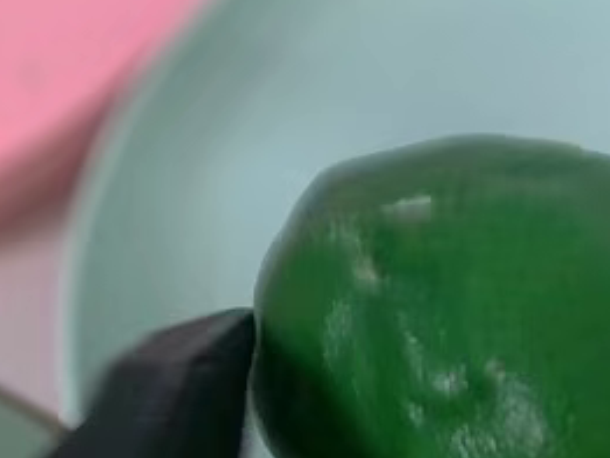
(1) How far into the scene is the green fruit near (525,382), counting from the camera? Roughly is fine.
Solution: Its depth is about 0.08 meters.
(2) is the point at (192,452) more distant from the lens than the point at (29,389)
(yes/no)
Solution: No
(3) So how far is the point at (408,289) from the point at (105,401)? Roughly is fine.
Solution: Close to 0.03 meters.
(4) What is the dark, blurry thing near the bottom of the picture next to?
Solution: It is next to the left side of the shiny green object.
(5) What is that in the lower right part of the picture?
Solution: a shiny, rounded green object
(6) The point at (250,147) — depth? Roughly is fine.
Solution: The point at (250,147) sits about 0.18 meters away.
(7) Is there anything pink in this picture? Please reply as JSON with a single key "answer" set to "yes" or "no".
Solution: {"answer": "yes"}
